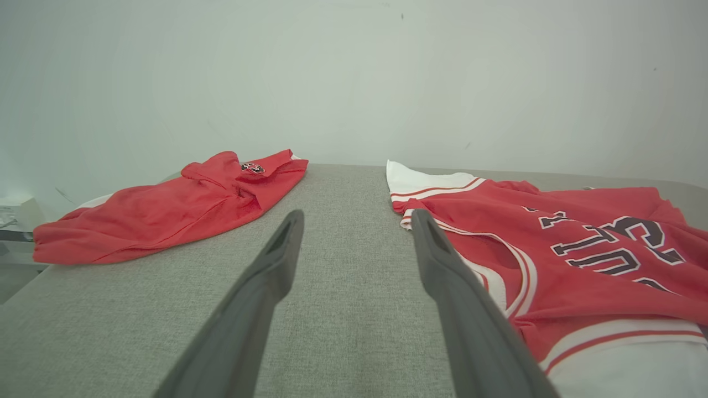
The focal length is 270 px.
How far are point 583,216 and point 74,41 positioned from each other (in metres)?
0.936

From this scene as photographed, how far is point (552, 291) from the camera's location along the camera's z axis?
0.698ft

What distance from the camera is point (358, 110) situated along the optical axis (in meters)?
0.589

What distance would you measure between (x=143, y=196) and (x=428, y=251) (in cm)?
34.4

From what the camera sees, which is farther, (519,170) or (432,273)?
(519,170)

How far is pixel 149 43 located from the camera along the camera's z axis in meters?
0.530

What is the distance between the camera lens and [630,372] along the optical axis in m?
0.175

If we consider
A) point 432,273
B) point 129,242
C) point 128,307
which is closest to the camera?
point 432,273

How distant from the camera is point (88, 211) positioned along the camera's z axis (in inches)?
10.92

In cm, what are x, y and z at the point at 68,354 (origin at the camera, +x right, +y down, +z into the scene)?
(-20.8, 11.9, 18.2)

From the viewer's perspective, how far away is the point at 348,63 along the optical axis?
21.50 inches

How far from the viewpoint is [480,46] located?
20.90 inches

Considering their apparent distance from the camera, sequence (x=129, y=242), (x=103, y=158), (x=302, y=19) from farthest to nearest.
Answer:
(x=103, y=158) > (x=302, y=19) > (x=129, y=242)

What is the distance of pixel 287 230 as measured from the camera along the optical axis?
95 millimetres

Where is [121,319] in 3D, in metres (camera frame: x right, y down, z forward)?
(-0.185, 0.103, 0.207)

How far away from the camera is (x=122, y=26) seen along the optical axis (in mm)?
515

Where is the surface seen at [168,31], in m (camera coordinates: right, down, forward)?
(-0.367, -0.319, 0.520)

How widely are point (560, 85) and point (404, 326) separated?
63.5 cm

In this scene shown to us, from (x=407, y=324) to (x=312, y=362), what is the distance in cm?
7.4

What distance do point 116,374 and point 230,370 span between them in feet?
0.656

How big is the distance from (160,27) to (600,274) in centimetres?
77.4

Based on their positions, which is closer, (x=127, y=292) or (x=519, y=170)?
(x=127, y=292)

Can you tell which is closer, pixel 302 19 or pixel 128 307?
pixel 128 307
